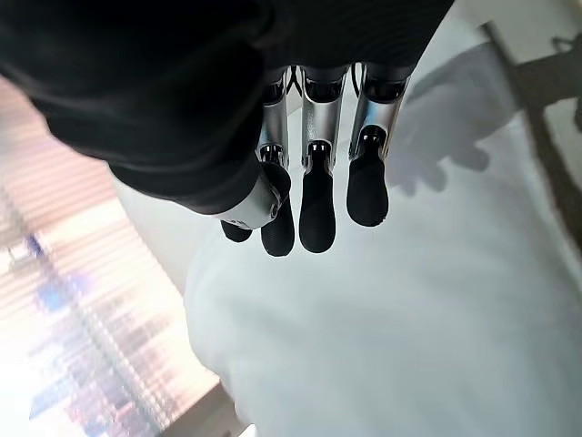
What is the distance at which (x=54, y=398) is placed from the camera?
1.021 meters

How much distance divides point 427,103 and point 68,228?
139.0cm

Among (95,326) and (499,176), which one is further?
(95,326)

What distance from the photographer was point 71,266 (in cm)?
116.6

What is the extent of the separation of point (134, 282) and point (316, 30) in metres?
1.337

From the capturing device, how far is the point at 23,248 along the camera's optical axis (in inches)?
44.32

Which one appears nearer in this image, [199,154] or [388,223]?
[199,154]

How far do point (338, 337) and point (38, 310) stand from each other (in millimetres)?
1279

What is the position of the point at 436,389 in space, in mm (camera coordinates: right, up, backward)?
(113, -113, -207)

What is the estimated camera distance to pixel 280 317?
296 millimetres

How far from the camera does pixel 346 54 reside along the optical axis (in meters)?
0.082

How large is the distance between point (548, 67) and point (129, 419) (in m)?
1.417

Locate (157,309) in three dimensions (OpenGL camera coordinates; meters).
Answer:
(-0.511, -0.332, -1.227)

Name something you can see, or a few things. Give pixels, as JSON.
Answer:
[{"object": "blurred window blinds", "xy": [64, 301]}]

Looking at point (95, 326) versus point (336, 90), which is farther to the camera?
point (95, 326)

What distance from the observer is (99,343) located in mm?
1118

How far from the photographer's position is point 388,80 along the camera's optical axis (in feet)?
0.377

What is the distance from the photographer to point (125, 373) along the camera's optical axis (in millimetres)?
1119
